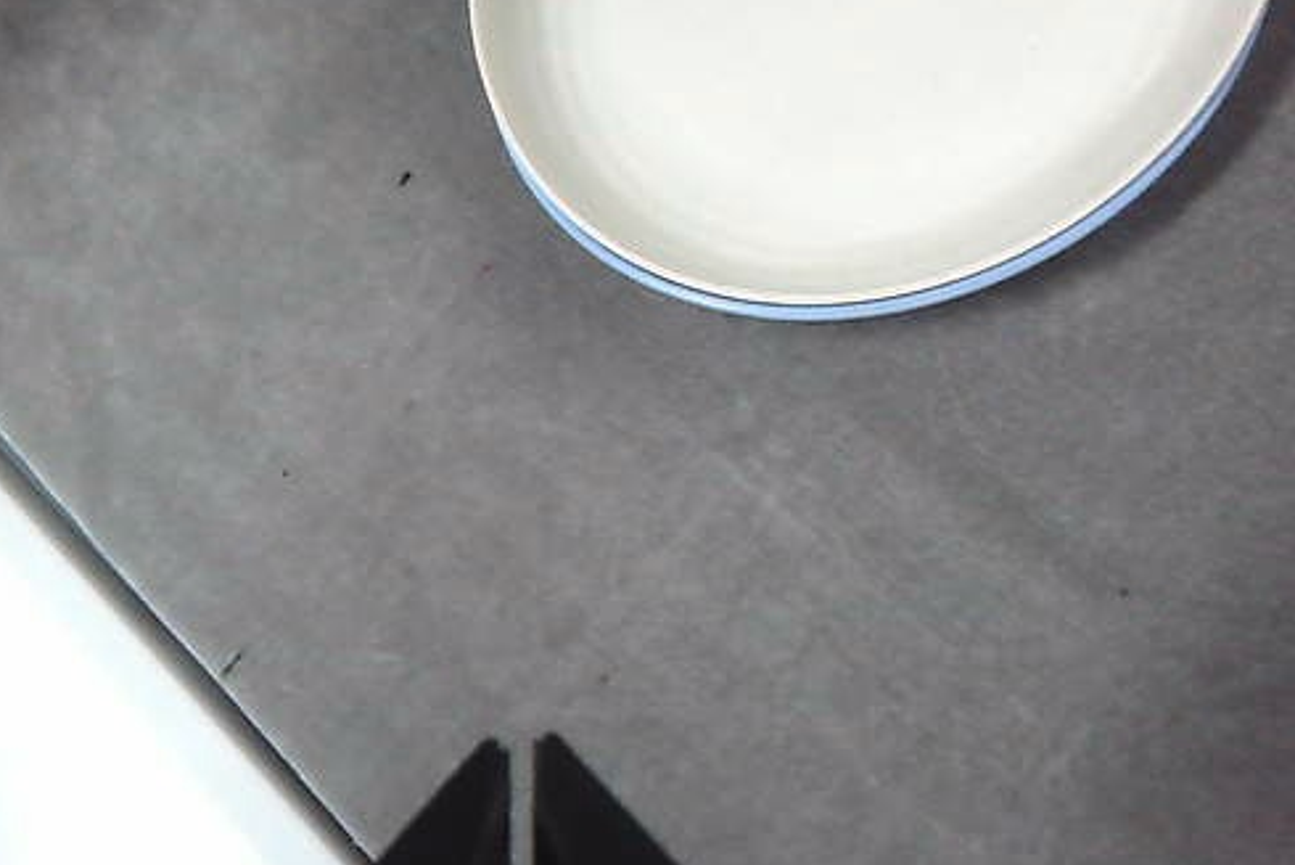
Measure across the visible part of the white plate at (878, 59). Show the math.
True span: about 18.1 cm
Edge pixels: (487, 91), (1227, 91)
Span in the image = 1227 - 487 = 740 px
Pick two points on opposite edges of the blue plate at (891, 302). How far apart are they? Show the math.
True span: about 18.2 cm
Edge pixels: (484, 91), (1227, 91)
Span in the image = 1227 - 484 = 743 px
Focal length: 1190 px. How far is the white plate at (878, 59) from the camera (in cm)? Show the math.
Depth = focal length * true span / span in the image = 1190 * 18.1 / 740 = 29.1 cm
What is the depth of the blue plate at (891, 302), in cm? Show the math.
Depth = focal length * true span / span in the image = 1190 * 18.2 / 743 = 29.1 cm
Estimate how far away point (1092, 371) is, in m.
0.293
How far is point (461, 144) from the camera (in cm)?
36.8
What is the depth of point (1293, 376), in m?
0.278
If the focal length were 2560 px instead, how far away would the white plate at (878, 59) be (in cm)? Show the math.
Depth = focal length * true span / span in the image = 2560 * 18.1 / 740 = 62.6 cm
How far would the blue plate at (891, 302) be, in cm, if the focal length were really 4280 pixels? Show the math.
Depth = focal length * true span / span in the image = 4280 * 18.2 / 743 = 104.8 cm
